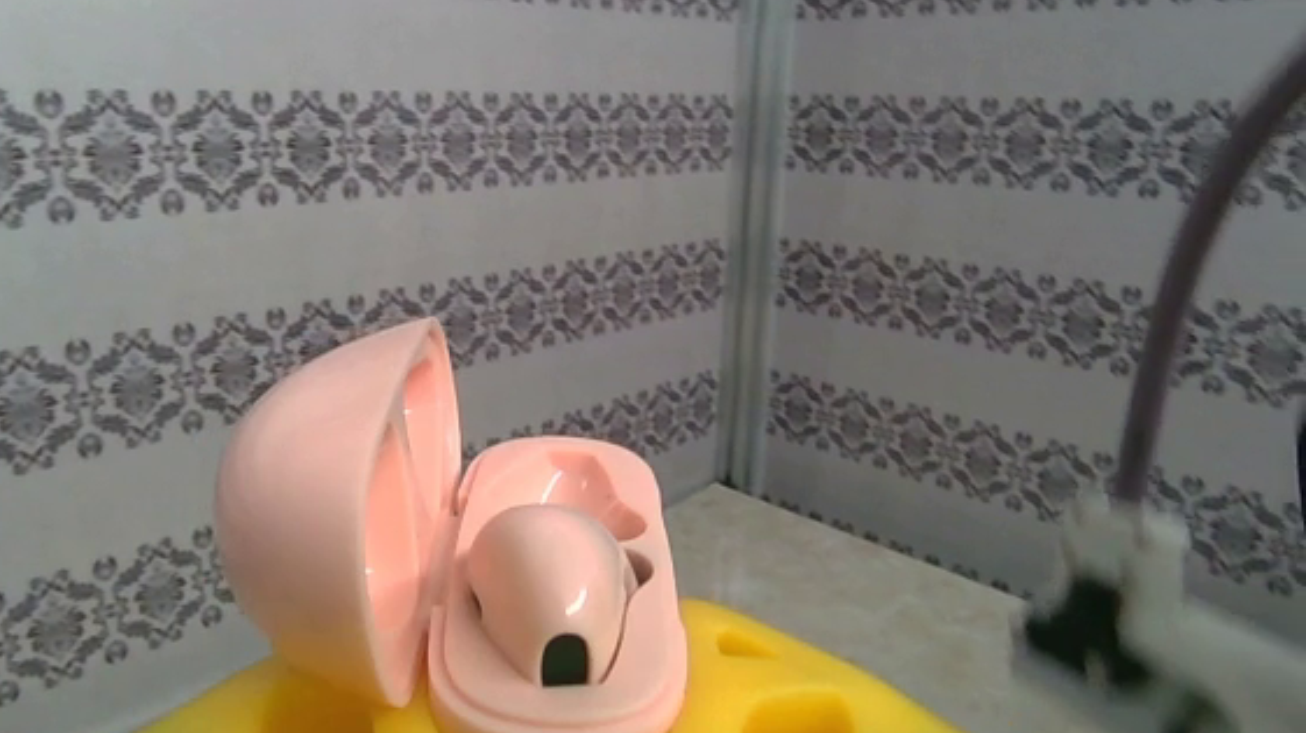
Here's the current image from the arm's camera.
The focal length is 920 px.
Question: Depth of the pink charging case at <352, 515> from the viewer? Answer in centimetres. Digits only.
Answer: 6.2

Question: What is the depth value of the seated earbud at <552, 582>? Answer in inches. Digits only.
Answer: 2.6

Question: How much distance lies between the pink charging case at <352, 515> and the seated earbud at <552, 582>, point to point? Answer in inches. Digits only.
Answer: 0.6

